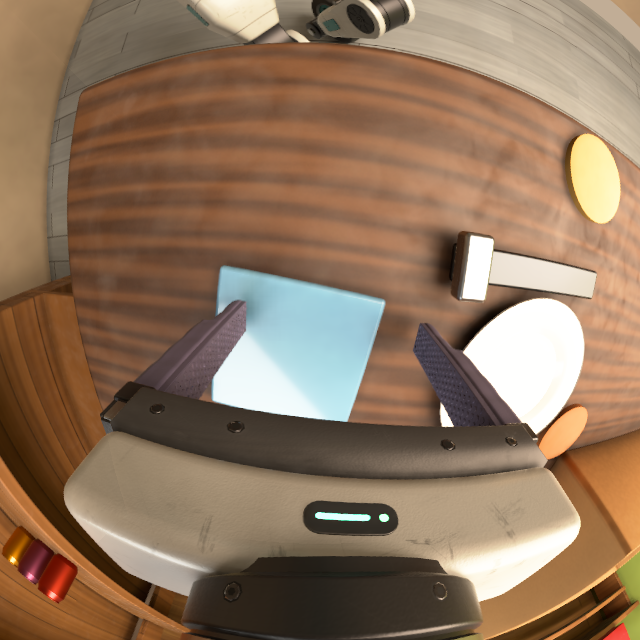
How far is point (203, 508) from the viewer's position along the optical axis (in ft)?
0.14

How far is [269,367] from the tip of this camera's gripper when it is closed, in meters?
0.07

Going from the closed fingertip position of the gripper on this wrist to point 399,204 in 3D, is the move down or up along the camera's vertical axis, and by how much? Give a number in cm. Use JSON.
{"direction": "up", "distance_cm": 8.9}

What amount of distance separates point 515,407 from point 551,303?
0.389 feet

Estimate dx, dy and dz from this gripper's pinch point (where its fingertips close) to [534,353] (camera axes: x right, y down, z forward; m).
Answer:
(0.200, 0.028, 0.014)

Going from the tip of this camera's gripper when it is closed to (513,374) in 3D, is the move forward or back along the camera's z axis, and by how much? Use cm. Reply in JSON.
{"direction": "forward", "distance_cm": 2.2}

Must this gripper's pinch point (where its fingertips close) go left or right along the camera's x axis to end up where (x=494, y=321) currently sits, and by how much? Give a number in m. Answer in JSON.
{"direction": "right", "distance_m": 0.133}

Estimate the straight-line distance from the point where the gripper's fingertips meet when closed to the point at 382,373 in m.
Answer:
0.07

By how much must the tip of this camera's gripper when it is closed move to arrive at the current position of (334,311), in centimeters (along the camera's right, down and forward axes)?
(0.2, -1.1, 0.6)

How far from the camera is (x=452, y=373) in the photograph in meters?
0.14

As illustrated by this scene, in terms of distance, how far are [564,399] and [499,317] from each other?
0.16m

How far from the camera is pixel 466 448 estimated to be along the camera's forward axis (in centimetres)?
6.8

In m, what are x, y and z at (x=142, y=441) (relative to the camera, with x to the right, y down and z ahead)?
(-0.044, 0.030, 0.056)

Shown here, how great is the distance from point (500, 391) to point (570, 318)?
102mm

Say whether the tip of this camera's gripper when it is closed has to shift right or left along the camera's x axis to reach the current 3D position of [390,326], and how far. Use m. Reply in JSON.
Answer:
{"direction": "right", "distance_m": 0.047}

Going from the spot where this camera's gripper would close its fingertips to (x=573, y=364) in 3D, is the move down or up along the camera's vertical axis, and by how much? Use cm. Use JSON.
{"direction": "down", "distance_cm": 4.2}

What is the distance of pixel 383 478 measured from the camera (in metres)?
0.06

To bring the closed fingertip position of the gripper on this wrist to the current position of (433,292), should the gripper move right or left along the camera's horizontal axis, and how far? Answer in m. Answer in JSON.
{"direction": "right", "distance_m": 0.080}

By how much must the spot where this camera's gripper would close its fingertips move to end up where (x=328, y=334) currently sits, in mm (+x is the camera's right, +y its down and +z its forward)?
(-3, 6, 12)

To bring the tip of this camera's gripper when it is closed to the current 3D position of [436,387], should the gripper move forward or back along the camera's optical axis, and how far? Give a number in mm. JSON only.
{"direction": "back", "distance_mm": 51}
